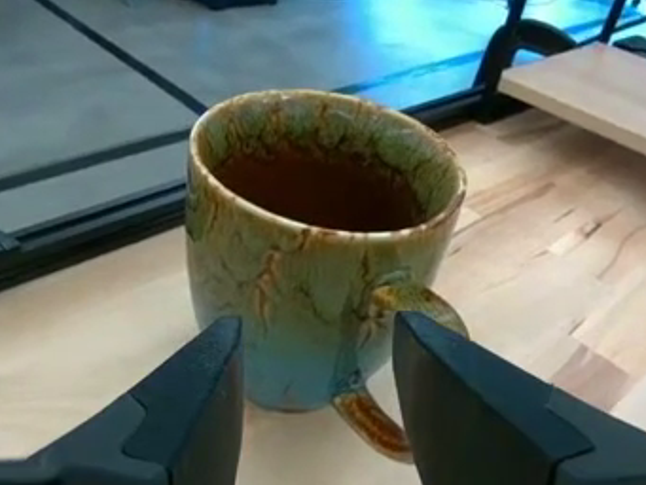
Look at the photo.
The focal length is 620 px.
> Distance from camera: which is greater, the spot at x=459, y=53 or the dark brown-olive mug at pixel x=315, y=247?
The spot at x=459, y=53 is the farther one.
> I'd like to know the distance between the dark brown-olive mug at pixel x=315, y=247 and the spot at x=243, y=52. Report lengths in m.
2.763 meters
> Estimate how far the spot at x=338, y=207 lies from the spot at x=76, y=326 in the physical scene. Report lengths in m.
About 0.133 meters apart.
